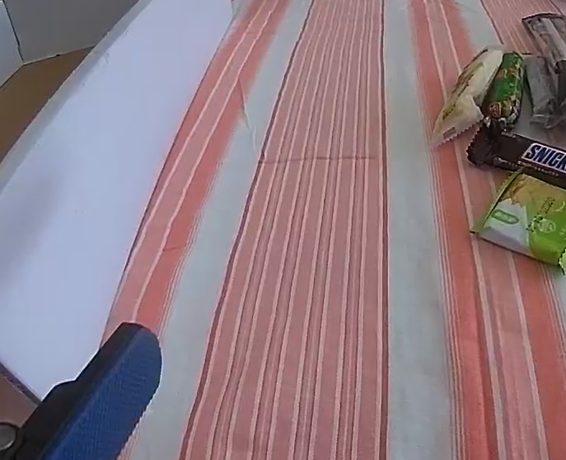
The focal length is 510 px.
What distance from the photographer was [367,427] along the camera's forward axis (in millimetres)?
197

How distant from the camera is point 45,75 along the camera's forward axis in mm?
546

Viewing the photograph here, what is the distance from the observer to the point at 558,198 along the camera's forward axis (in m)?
0.25

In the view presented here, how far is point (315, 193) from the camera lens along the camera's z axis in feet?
1.01

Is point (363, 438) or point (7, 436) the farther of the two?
point (363, 438)

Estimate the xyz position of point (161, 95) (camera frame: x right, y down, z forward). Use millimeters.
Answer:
(-91, -95, 354)

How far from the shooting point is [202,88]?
1.435 ft

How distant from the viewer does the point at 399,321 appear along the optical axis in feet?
0.76

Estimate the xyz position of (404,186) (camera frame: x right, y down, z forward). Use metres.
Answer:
(0.072, -0.025, 0.295)

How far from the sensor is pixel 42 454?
70 mm

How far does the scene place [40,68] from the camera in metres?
0.57

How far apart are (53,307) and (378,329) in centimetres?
15.1

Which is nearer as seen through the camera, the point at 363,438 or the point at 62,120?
the point at 363,438

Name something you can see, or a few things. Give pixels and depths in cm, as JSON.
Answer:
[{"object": "striped worktop", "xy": [332, 241], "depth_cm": 27.6}, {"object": "snacks", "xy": [561, 124], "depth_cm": 28.8}]

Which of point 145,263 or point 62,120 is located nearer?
point 62,120

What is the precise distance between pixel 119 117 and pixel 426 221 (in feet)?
0.62

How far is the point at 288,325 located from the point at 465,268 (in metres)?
0.09

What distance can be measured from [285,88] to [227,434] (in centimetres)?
28.6
